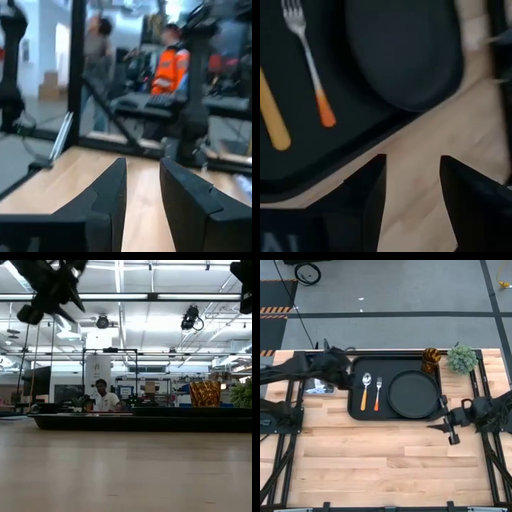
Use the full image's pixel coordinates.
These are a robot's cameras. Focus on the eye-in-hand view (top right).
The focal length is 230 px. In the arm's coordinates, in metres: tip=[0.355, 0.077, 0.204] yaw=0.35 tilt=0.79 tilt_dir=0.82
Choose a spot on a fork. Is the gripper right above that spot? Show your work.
Fork: at (324, 107)
Where the gripper would land: (287, 141)
Offset right in the image ≈ 0.045 m
Offset up in the image ≈ 0.042 m
Image right, in the arm's axes = (cos(yaw), sin(yaw)) = (cos(0.35), sin(0.35)) = (0.939, 0.343)
Image up, in the arm's axes = (-sin(yaw), cos(yaw)) = (-0.343, 0.939)
Move = offset right * image right + offset up * image up = 0.045 * (0.939, 0.343) + 0.042 * (-0.343, 0.939) = (0.028, 0.055) m
Goal = tip + move = (0.355, 0.077) + (0.028, 0.055) = (0.383, 0.132) m
Distance to move = sqrt(0.028^2 + 0.055^2) = 0.062 m
Lined up (within 0.02 m)? 0.062 >= 0.02, so no
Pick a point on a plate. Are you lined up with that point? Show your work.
Plate: at (404, 48)
Where the gripper would land: (287, 141)
Offset right in the image ≈ 0.180 m
Offset up in the image ≈ 0.144 m
Image right, in the arm's axes = (cos(yaw), sin(yaw)) = (cos(0.35), sin(0.35)) = (0.939, 0.343)
Image up, in the arm's axes = (-sin(yaw), cos(yaw)) = (-0.343, 0.939)
Move = offset right * image right + offset up * image up = 0.180 * (0.939, 0.343) + 0.144 * (-0.343, 0.939) = (0.120, 0.197) m
Goal = tip + move = (0.355, 0.077) + (0.120, 0.197) = (0.475, 0.274) m
Distance to move = sqrt(0.120^2 + 0.197^2) = 0.231 m
Lined up (within 0.02 m)? 0.231 >= 0.02, so no
